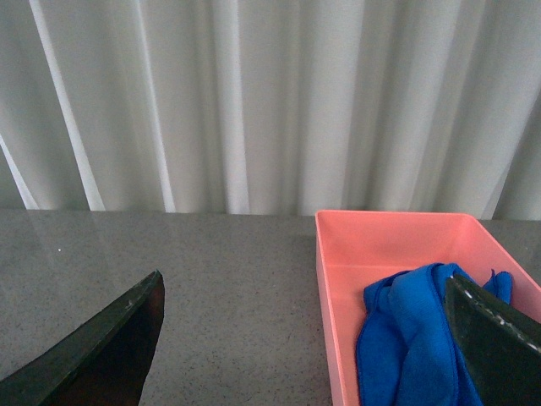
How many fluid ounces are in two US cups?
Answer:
Two US cups hold 16 US fluid ounces.
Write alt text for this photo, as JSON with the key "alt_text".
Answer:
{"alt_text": "A blue cloth in an orange-pink open bin on a grey surface, with dark gripper fingers at the edges and a pale curtain behind."}
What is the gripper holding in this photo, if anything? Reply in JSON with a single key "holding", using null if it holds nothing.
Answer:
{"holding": null}
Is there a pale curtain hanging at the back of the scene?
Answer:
Yes, there is.
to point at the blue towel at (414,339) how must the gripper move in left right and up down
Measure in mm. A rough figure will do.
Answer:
Move 157 millimetres right and 255 millimetres down.
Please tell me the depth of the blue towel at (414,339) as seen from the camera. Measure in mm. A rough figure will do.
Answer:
385 millimetres from the camera.
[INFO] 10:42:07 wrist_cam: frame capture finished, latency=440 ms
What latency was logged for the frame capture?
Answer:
440 ms
